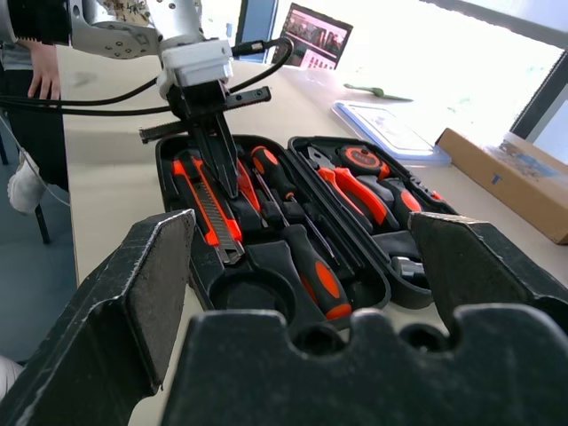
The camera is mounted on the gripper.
**Question:** What depth does the camera see the point at x=219, y=96 at?
a. 21 centimeters
b. 30 centimeters
c. 15 centimeters
**Answer:** b. 30 centimeters

**Question:** How far away does the point at x=153, y=307 sit from the point where this was shot?
a. 7 centimeters
b. 12 centimeters
**Answer:** a. 7 centimeters

**Question:** Could you estimate how much farther the point at x=500, y=207 is from the camera than the point at x=197, y=17?
a. 20 centimeters
b. 42 centimeters
**Answer:** a. 20 centimeters

**Question:** whats closer to the camera the point at x=267, y=207 or the point at x=532, y=196
a. the point at x=532, y=196
b. the point at x=267, y=207
**Answer:** b. the point at x=267, y=207

**Question:** Depth of the point at x=260, y=217 from the viewer?
a. 30 centimeters
b. 14 centimeters
c. 65 centimeters
d. 139 centimeters
**Answer:** a. 30 centimeters

**Question:** Could you work out the distance between the point at x=219, y=96 and the point at x=153, y=307?
a. 27 centimeters
b. 84 centimeters
c. 47 centimeters
**Answer:** a. 27 centimeters

